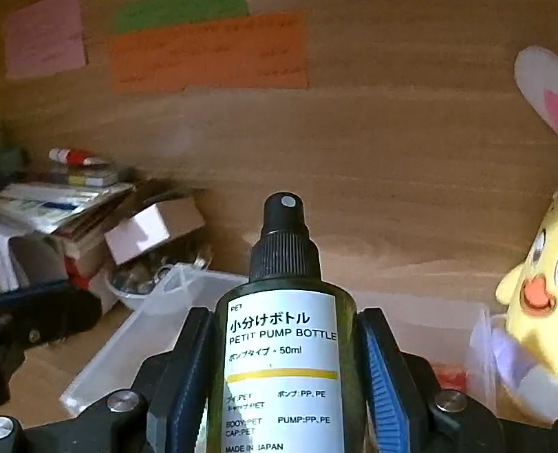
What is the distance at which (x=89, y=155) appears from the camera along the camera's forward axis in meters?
0.446

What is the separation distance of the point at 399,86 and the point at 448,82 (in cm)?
4.0

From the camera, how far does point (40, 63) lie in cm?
41.5

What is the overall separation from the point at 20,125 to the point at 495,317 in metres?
0.572

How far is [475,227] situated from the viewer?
349 mm

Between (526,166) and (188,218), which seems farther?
(188,218)

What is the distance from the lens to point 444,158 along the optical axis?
1.087ft

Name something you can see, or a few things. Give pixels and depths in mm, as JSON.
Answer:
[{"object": "bin", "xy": [125, 359], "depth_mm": 290}, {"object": "small olive-green pump bottle", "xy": [287, 379], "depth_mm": 90}]

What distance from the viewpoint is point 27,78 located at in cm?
43.2

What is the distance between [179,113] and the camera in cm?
39.3

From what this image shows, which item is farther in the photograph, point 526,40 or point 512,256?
point 512,256

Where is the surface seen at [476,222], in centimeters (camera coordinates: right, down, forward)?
(17.4, -0.3, 34.7)

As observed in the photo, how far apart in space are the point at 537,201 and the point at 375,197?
14.6 centimetres

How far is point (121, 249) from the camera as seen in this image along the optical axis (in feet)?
1.273

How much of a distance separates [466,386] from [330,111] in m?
0.246

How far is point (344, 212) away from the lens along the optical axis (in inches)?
15.20

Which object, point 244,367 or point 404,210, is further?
point 404,210

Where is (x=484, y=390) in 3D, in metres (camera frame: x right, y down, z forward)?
(0.127, 0.102, 0.228)
